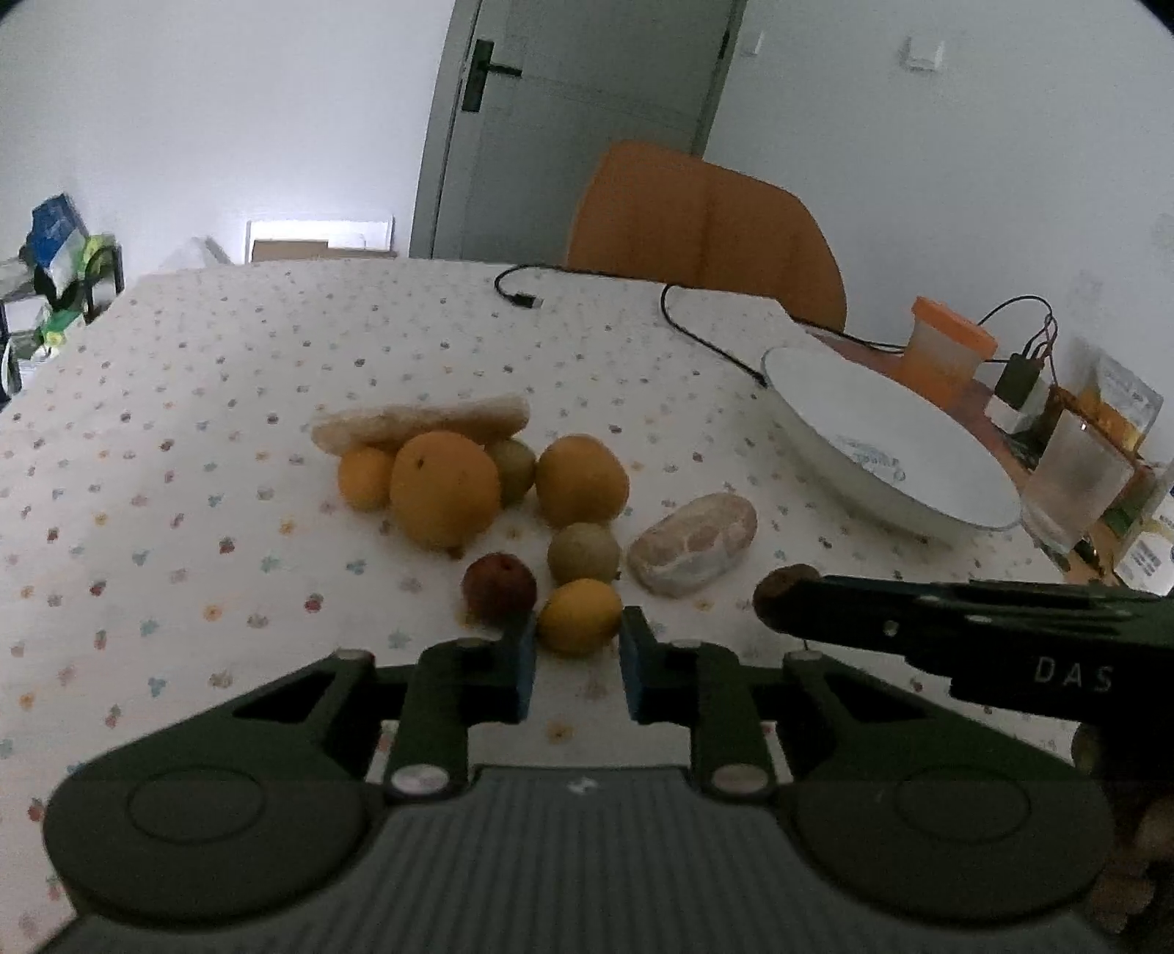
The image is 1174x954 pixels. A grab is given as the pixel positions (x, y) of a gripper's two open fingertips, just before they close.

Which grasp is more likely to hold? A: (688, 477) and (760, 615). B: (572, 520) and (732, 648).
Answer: A

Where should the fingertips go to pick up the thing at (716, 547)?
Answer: [[646, 490], [773, 589]]

